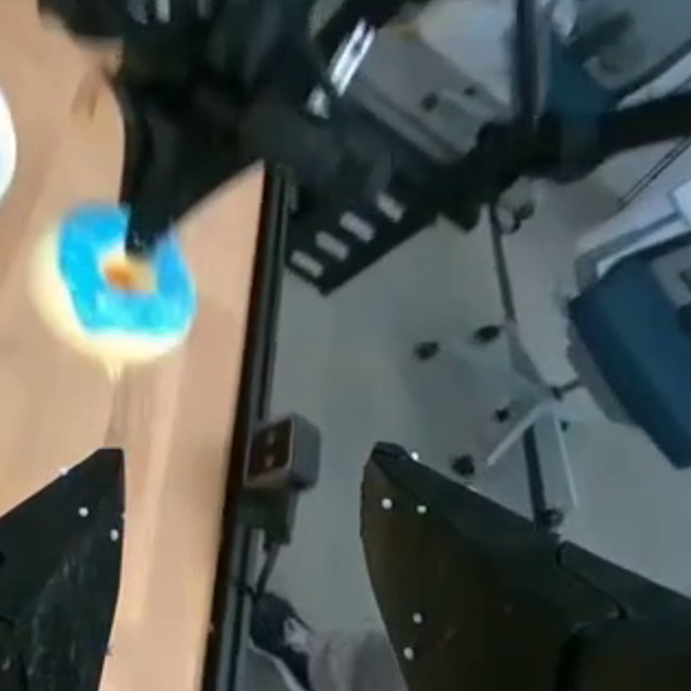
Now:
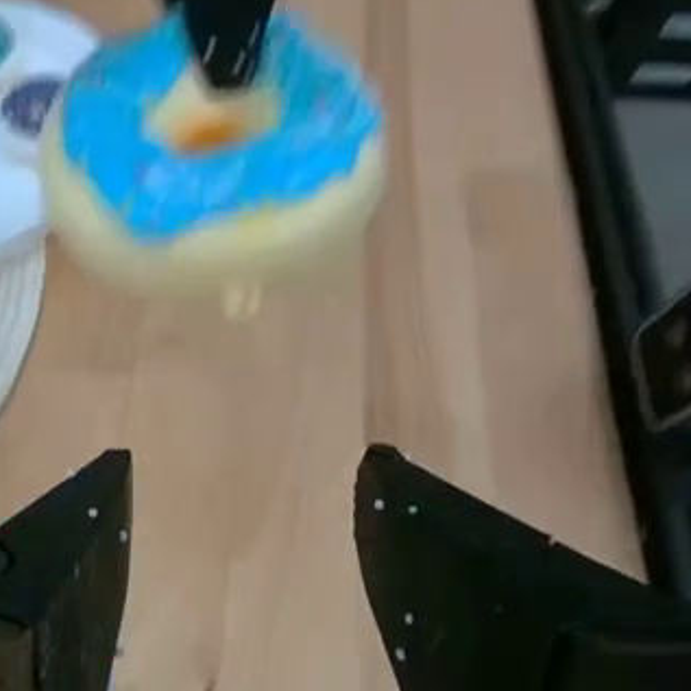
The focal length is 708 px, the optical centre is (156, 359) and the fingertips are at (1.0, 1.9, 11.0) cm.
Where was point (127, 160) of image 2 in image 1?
[87, 280]
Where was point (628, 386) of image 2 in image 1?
[241, 457]
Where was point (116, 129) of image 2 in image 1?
[86, 261]
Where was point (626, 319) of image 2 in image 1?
[250, 417]
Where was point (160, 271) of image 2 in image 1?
[87, 346]
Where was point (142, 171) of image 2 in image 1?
[94, 290]
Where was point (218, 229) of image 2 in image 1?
[120, 337]
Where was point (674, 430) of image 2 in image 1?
[254, 486]
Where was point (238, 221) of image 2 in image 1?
[130, 336]
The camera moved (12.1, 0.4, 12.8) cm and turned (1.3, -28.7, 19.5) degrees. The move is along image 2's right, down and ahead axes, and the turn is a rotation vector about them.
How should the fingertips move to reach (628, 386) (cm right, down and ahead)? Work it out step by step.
Match in image 1: (241, 457)
Lens distortion: too large to triangulate
Estimated depth ≈ 27.2 cm
Right of the camera ≈ 18.4 cm
Down from the camera ≈ 1.1 cm
Offset = (right, down, depth) − fingertips = (18.4, 1.1, 27.2) − (1.0, 1.9, 11.0) = (17.4, -0.8, 16.2) cm
Would the fingertips close on that exact spot? no
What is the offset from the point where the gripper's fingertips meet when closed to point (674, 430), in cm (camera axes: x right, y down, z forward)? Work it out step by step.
Match in image 1: (254, 486)
Lens distortion: too large to triangulate
Estimated depth ≈ 24.7 cm
Right of the camera ≈ 18.3 cm
Down from the camera ≈ 2.5 cm
Offset = (right, down, depth) − fingertips = (18.3, 2.5, 24.7) − (1.0, 1.9, 11.0) = (17.3, 0.6, 13.7) cm
Would the fingertips close on that exact spot? no
